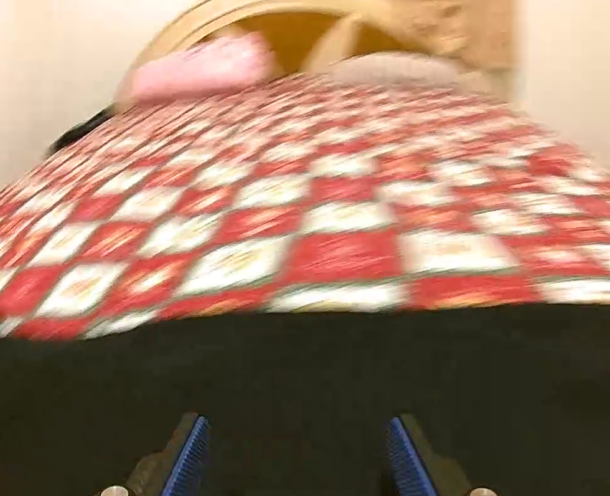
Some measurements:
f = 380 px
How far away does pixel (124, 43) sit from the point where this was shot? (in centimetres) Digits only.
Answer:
167.5
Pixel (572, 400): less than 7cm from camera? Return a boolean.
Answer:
false
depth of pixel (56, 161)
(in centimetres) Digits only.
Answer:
94.3
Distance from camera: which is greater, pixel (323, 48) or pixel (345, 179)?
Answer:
pixel (323, 48)
